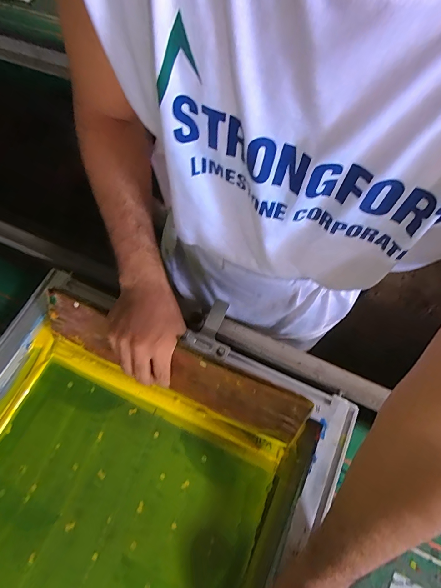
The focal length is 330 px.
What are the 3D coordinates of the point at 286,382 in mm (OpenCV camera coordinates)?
(100, 134, 500)

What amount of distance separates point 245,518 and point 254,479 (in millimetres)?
48

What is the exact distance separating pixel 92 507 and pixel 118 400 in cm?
14.0

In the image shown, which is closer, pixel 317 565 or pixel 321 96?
pixel 321 96

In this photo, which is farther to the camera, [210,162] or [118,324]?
[118,324]

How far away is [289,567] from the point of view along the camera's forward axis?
38.7cm

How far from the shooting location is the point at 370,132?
7.81 inches

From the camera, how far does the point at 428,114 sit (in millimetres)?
179

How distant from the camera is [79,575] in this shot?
0.418m

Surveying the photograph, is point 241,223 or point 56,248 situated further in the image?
point 56,248

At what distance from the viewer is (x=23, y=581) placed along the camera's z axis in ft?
1.362

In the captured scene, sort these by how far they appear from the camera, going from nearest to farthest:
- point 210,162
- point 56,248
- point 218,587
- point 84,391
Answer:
1. point 210,162
2. point 218,587
3. point 84,391
4. point 56,248

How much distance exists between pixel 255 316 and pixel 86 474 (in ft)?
1.142

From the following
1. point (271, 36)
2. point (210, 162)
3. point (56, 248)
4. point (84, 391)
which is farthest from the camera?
point (56, 248)

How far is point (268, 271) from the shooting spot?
39.5cm

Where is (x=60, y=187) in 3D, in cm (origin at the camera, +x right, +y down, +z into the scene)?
(-91.0, -60.5, 187.1)

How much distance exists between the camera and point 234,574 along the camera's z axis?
417mm

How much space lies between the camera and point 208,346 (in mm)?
513

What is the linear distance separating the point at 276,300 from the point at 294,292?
0.114 ft

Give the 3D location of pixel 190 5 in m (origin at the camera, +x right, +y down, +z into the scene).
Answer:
(-0.017, -0.164, 0.188)

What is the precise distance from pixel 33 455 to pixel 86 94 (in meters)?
0.480

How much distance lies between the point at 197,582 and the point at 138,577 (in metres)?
0.076

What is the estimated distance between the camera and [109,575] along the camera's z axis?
0.419 m
